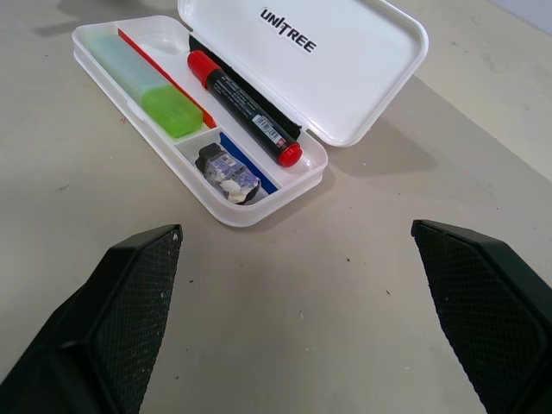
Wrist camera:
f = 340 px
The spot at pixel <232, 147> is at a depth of 22.8cm.
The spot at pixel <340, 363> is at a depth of 16.6cm.
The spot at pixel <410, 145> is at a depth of 28.3cm.
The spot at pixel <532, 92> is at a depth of 38.6cm.
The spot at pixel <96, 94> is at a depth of 25.2cm.
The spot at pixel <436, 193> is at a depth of 25.4cm.
